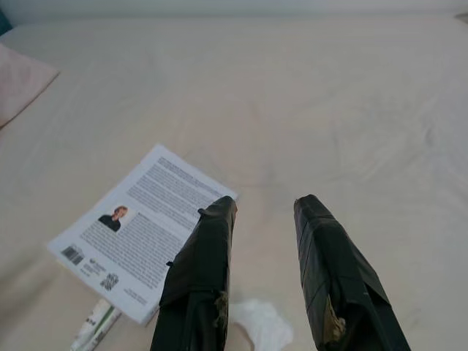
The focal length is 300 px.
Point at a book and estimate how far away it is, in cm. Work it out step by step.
Position in the image: (142, 229)
Endpoints: (93, 290), (184, 161)
Size in pixels = √((184 − 93)² + (290 − 161)²) = 158 px
True size ≈ 20.0 cm
Depth = focal length × true size ÷ size in pixels = 300 × 20.0 ÷ 158 = 38.0 cm
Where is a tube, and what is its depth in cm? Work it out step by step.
Position in the image: (93, 323)
Endpoints: (84, 322), (103, 337)
Size in pixels = √((103 − 84)² + (337 − 322)²) = 24 px
True size ≈ 2.6 cm
Depth = focal length × true size ÷ size in pixels = 300 × 2.6 ÷ 24 = 32.5 cm
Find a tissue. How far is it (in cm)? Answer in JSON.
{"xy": [259, 323], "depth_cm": 30.5}
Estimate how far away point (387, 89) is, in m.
0.556
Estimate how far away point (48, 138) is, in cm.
54.8
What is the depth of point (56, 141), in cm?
53.9
